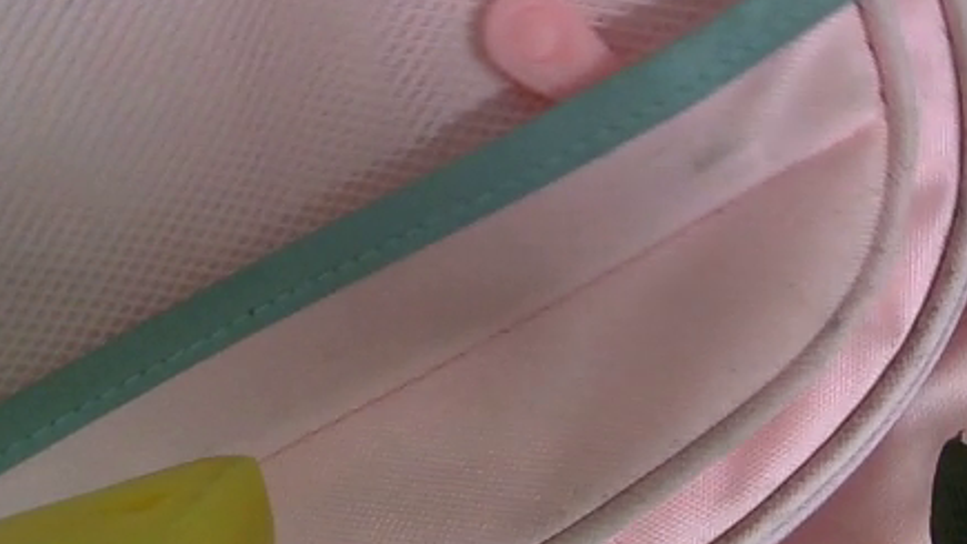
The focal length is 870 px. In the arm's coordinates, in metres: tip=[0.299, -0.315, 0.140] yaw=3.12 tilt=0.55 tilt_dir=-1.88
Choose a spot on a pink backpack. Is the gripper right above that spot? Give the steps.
Pink backpack: at (467, 83)
Spot straight below the gripper: (568, 427)
Error right in the picture ≈ -0.015 m
Error up in the picture ≈ 0.051 m
Picture right, in the arm's axes = (cos(yaw), sin(yaw)) = (cos(3.12), sin(3.12)) = (-1.000, 0.022)
Picture up, in the arm's axes = (-sin(yaw), cos(yaw)) = (-0.022, -1.000)
Move = error right · picture right + error up · picture up = -0.015 · (-1.000, 0.022) + 0.051 · (-0.022, -1.000) = (0.014, -0.051) m
New position = tip + move = (0.299, -0.315) + (0.014, -0.051) = (0.313, -0.366) m
Distance to move = √(0.014² + (-0.051)²) = 0.053 m
Lined up (within 0.02 m)? 0.053 ≥ 0.02, so no
